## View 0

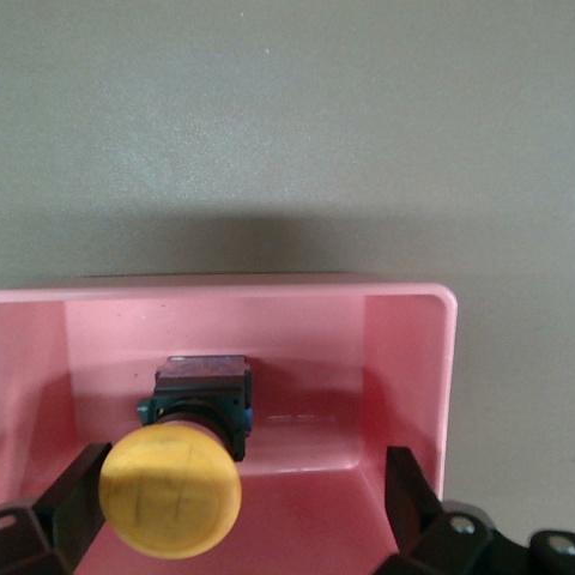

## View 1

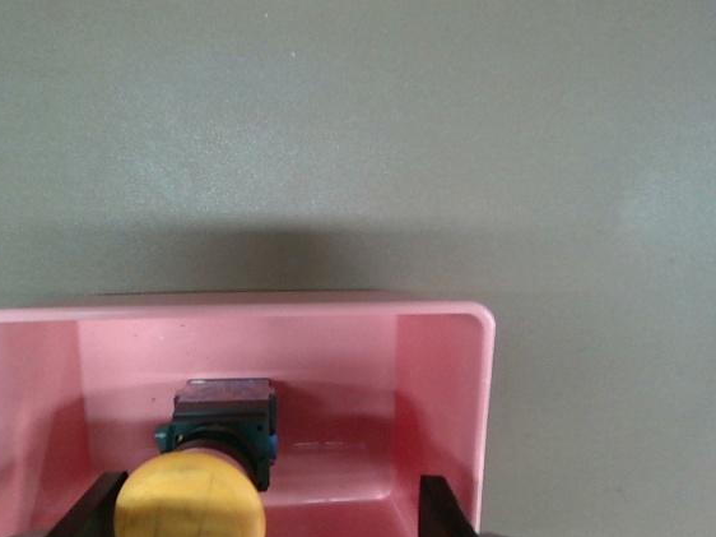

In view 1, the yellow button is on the left.
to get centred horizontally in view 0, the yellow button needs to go right.
